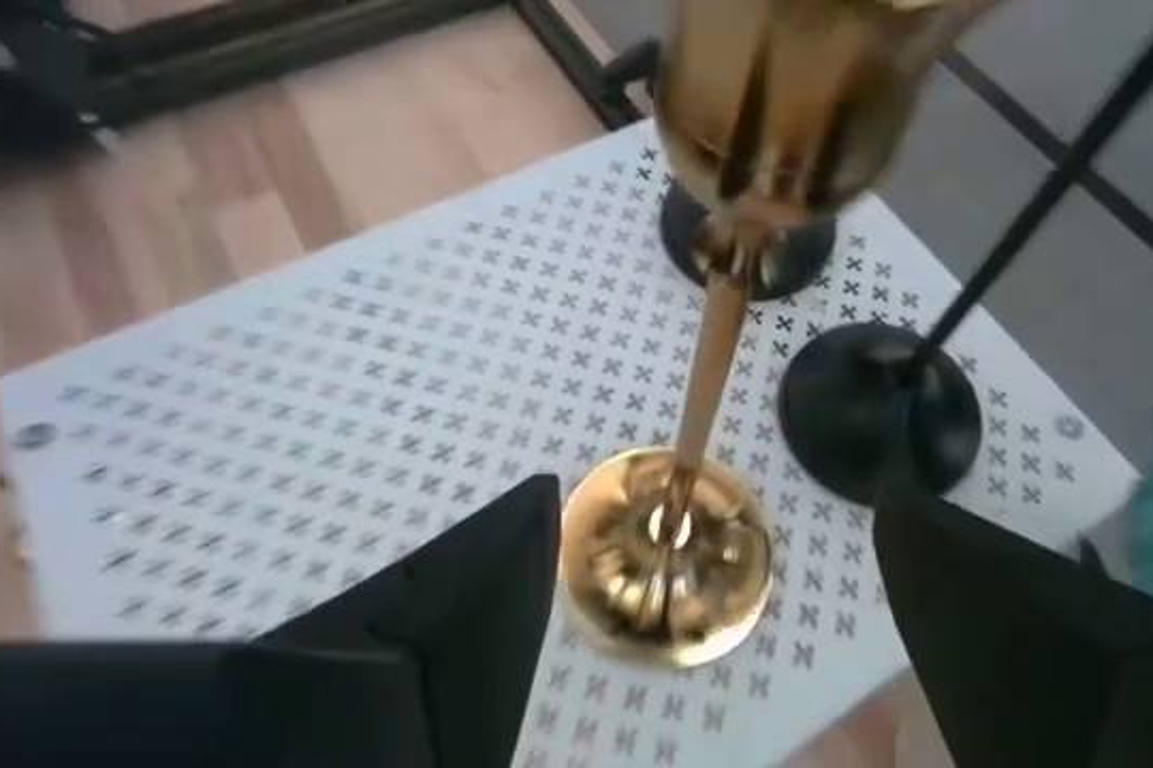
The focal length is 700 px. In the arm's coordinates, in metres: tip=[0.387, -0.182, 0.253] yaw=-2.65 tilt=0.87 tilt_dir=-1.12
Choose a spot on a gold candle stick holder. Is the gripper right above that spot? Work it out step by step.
Gold candle stick holder: at (665, 560)
Spot straight below the gripper: (673, 628)
Gap right in the image: about -0.003 m
Gap up in the image: about 0.018 m
Image right, in the arm's axes = (cos(yaw), sin(yaw)) = (cos(-2.65), sin(-2.65)) = (-0.882, -0.472)
Image up, in the arm's axes = (-sin(yaw), cos(yaw)) = (0.472, -0.882)
Move = gap right * image right + gap up * image up = -0.003 * (-0.882, -0.472) + 0.018 * (0.472, -0.882) = (0.011, -0.014) m
New position = tip + move = (0.387, -0.182) + (0.011, -0.014) = (0.398, -0.196) m
Distance to move = sqrt(0.011^2 + (-0.014)^2) = 0.018 m
Lined up (within 0.02 m)? 0.018 < 0.02, so yes
